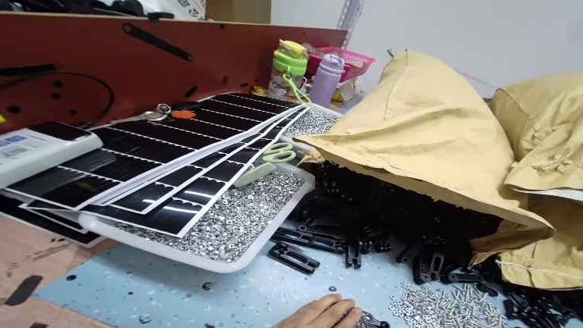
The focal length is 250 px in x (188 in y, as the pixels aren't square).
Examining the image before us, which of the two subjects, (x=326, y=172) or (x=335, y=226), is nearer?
(x=335, y=226)

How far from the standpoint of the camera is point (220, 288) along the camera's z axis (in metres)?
0.289

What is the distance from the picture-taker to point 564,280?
0.956ft

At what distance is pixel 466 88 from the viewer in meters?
0.502

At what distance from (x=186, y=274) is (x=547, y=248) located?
580 mm

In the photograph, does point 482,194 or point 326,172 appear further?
point 326,172

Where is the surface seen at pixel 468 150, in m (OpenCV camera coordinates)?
(0.288, -0.033, 0.363)

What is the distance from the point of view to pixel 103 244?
1.085 feet

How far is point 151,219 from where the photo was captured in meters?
0.312

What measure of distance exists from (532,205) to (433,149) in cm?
33.2

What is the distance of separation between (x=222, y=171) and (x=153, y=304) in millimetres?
226

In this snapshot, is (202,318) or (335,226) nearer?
(202,318)

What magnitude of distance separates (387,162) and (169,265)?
32.8 centimetres

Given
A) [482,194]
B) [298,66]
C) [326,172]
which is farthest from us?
[298,66]

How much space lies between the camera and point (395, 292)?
0.996ft

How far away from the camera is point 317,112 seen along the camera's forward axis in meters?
0.667

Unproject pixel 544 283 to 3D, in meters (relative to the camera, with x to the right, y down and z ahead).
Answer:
(0.428, 0.264, 0.296)

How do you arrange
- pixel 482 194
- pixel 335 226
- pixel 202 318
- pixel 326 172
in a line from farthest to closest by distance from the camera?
1. pixel 326 172
2. pixel 335 226
3. pixel 482 194
4. pixel 202 318

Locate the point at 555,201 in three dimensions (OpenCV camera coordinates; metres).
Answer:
(0.569, 0.096, 0.415)

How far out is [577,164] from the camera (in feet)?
1.032

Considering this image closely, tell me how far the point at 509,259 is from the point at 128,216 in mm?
562

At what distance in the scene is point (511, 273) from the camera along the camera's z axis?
0.316 metres

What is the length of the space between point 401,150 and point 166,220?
325 millimetres
